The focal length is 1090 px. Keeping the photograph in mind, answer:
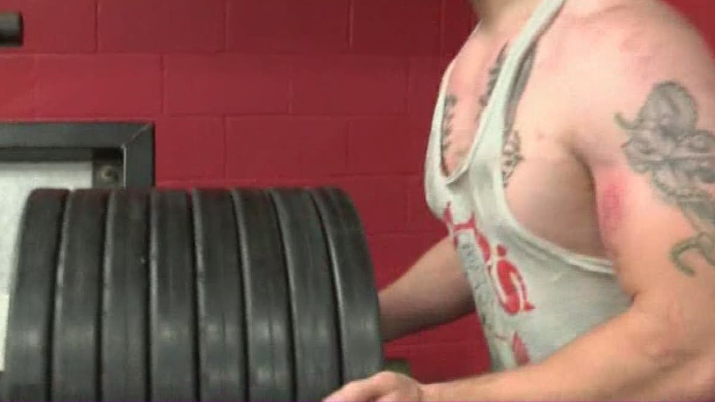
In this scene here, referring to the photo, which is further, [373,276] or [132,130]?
[132,130]

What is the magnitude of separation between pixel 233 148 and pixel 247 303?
1426mm

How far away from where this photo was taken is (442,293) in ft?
3.84

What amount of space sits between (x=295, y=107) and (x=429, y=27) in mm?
330

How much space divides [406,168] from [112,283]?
154cm

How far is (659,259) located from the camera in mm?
780

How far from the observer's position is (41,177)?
128cm

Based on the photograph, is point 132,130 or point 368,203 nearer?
point 132,130

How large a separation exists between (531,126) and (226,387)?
32 cm

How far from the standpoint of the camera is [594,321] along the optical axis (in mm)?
893

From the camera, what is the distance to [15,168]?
4.22ft

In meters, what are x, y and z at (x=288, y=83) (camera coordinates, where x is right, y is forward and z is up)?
(-0.14, 2.26, 0.24)

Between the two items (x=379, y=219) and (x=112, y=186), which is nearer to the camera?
(x=112, y=186)

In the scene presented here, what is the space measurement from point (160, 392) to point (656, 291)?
0.37 m

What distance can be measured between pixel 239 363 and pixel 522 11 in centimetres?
41

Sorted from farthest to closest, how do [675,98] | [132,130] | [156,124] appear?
[156,124] > [132,130] > [675,98]

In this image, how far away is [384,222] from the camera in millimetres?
2355

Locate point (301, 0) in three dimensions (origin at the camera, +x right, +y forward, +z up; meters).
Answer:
(-0.11, 2.23, 0.41)

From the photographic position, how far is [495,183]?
904 millimetres

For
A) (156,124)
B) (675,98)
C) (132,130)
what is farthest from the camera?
(156,124)

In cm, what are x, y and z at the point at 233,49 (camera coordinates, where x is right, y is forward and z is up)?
(-25, 222, 31)

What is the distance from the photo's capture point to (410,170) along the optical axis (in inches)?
92.6

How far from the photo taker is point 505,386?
31.5 inches
